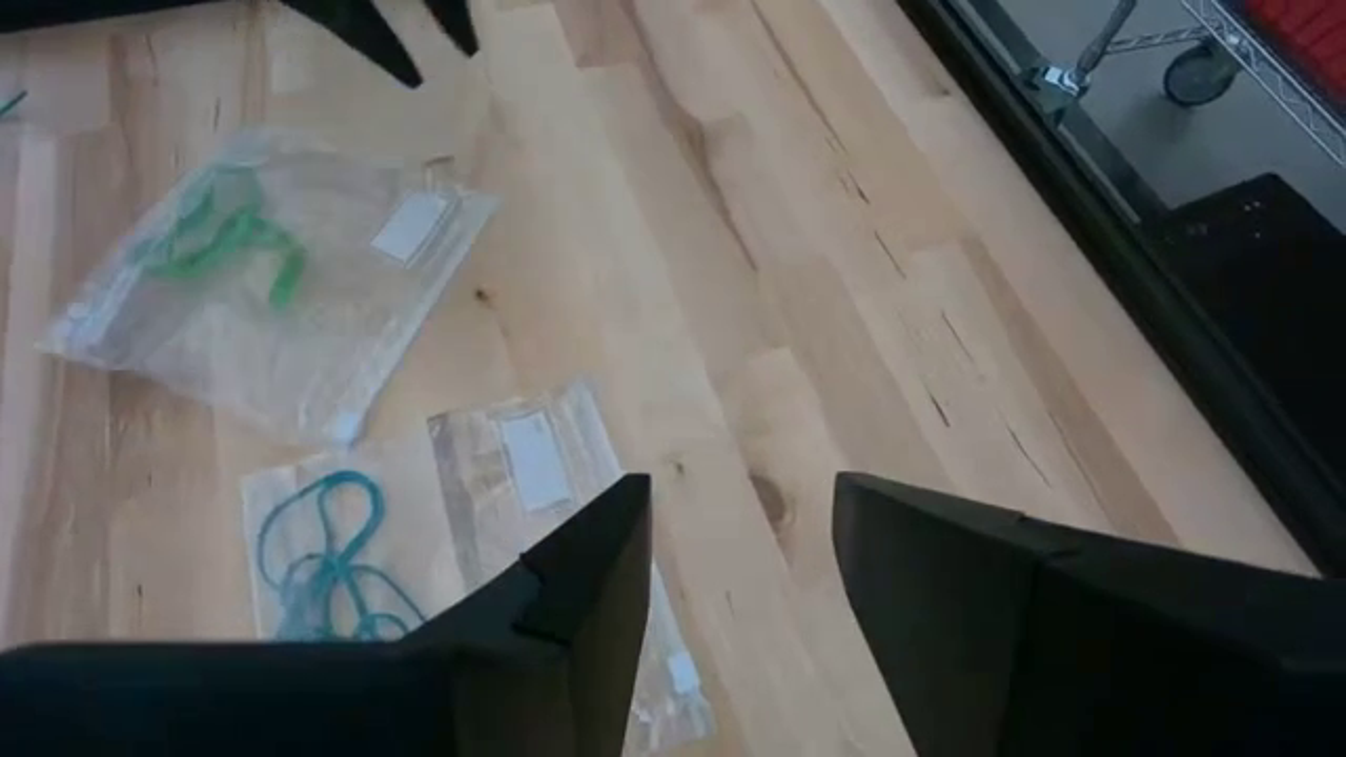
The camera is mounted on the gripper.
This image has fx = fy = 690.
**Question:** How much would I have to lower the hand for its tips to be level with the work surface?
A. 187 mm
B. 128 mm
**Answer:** A. 187 mm

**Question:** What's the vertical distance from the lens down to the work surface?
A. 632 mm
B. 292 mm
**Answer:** B. 292 mm

